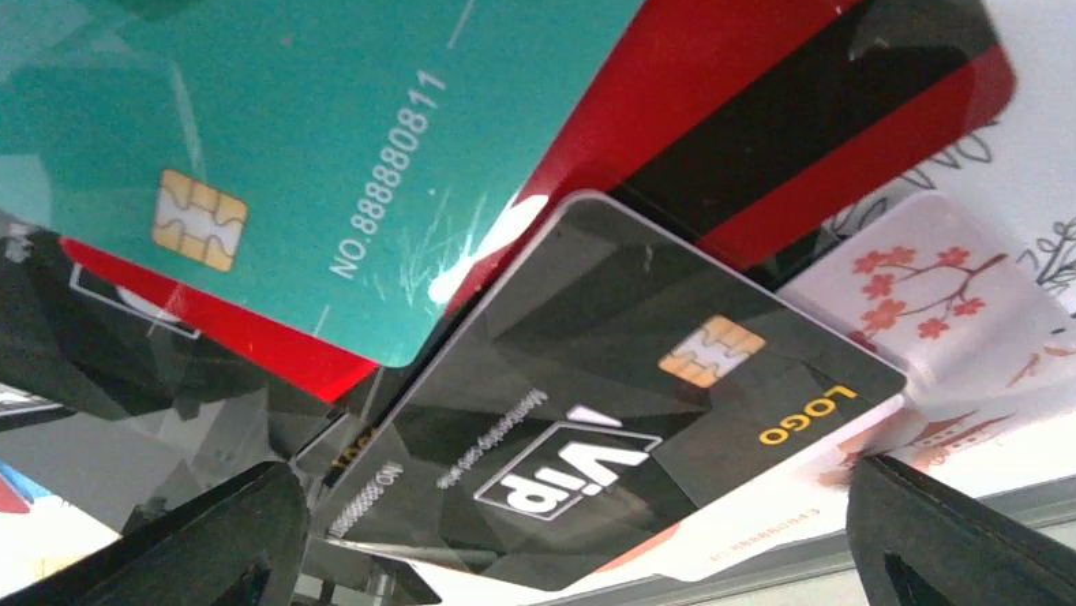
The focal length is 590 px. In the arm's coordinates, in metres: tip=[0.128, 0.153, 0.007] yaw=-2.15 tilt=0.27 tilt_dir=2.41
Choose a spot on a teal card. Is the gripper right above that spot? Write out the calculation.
Teal card: at (281, 113)
Spot straight below the gripper: (583, 491)
Offset right in the image: about -0.027 m
Offset up in the image: about 0.066 m
Image right, in the arm's axes = (cos(yaw), sin(yaw)) = (cos(-2.15), sin(-2.15)) = (-0.547, -0.837)
Image up, in the arm's axes = (-sin(yaw), cos(yaw)) = (0.837, -0.547)
Move = offset right * image right + offset up * image up = -0.027 * (-0.547, -0.837) + 0.066 * (0.837, -0.547) = (0.070, -0.014) m
Goal = tip + move = (0.128, 0.153) + (0.070, -0.014) = (0.198, 0.139) m
Distance to move = sqrt(0.070^2 + (-0.014)^2) = 0.071 m
Lined up (within 0.02 m)? 0.071 >= 0.02, so no
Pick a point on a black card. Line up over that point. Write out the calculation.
Black card: at (630, 381)
Spot straight below the gripper: (583, 491)
Offset right in the image: about 0.007 m
Offset up in the image: about 0.028 m
Image right, in the arm's axes = (cos(yaw), sin(yaw)) = (cos(-2.15), sin(-2.15)) = (-0.547, -0.837)
Image up, in the arm's axes = (-sin(yaw), cos(yaw)) = (0.837, -0.547)
Move = offset right * image right + offset up * image up = 0.007 * (-0.547, -0.837) + 0.028 * (0.837, -0.547) = (0.020, -0.021) m
Goal = tip + move = (0.128, 0.153) + (0.020, -0.021) = (0.148, 0.132) m
Distance to move = sqrt(0.020^2 + (-0.021)^2) = 0.029 m
Lined up before moving (within 0.02 m)? 0.029 >= 0.02, so no
